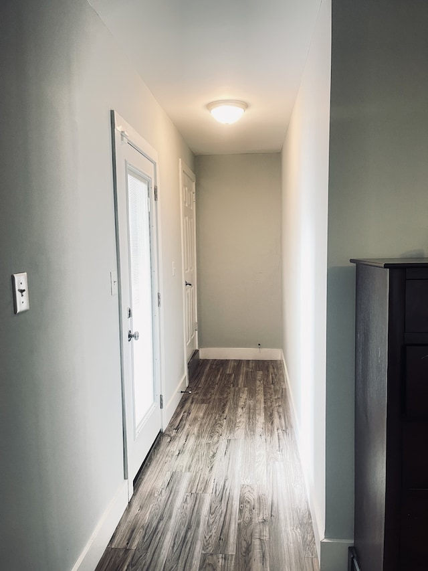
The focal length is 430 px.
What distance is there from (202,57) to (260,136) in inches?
75.7

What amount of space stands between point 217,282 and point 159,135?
2.34 metres

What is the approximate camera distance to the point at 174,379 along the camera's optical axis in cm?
372

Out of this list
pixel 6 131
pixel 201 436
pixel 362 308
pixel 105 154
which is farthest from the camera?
pixel 201 436

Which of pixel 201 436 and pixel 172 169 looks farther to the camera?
pixel 172 169

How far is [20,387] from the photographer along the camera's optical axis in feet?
4.29

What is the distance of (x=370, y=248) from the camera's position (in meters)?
1.72

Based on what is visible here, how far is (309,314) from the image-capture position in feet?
7.80

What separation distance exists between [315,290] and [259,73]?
4.69 feet

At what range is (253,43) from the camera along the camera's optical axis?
87.7 inches

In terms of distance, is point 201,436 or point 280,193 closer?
point 201,436

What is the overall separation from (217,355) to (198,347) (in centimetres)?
24

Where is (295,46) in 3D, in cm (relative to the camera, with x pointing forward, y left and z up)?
(227, -43, 125)

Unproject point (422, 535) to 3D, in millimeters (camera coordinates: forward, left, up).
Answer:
(1349, -651, -779)

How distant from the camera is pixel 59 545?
1540 millimetres

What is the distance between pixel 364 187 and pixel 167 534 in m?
1.81

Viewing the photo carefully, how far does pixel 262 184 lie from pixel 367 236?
349 centimetres

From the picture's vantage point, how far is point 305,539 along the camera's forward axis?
2.01 m

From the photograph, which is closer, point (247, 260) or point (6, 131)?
point (6, 131)

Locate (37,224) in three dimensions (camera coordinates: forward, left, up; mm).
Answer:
(1425, 582, 200)

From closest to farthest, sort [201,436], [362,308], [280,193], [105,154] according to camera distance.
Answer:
[362,308]
[105,154]
[201,436]
[280,193]

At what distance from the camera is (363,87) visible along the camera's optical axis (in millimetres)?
1668

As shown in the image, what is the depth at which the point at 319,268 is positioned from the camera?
195 cm
